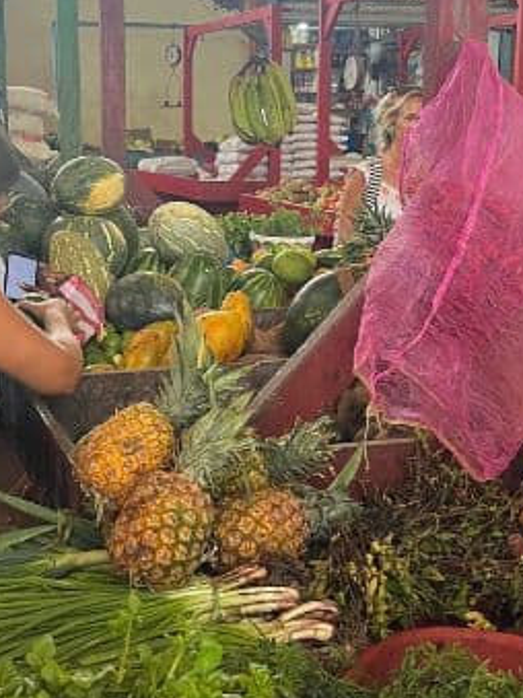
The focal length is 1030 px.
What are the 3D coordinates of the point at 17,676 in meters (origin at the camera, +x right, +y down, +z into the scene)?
(-0.28, 0.37, 1.16)

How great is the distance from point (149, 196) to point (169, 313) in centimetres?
545

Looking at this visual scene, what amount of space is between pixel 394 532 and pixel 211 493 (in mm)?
354

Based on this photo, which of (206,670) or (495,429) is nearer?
(206,670)

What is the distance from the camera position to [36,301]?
314 cm

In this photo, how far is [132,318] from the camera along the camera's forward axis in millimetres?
3424

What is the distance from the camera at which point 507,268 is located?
6.10 feet

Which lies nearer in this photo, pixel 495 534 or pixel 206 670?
pixel 206 670

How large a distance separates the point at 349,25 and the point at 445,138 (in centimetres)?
1056

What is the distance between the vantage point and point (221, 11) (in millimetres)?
13238

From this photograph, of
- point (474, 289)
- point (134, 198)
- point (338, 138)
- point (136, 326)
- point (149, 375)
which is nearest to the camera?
point (474, 289)

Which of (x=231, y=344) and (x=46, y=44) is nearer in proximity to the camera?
(x=231, y=344)

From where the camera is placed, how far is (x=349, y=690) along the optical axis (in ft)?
4.90

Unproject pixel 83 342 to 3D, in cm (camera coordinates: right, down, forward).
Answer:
(-55, -2, 315)

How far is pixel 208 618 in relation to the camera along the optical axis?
166cm

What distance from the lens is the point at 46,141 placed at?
760cm

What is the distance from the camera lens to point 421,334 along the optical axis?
6.16 feet

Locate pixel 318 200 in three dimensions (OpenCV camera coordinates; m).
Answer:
(0.42, -1.11, 7.64)

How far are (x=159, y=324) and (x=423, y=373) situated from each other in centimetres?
157

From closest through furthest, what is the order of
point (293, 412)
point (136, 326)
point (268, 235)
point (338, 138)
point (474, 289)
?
point (474, 289) → point (293, 412) → point (136, 326) → point (268, 235) → point (338, 138)

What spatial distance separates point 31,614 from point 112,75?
217 inches

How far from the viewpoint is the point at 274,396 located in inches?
92.6

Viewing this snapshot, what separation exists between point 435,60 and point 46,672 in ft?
6.42
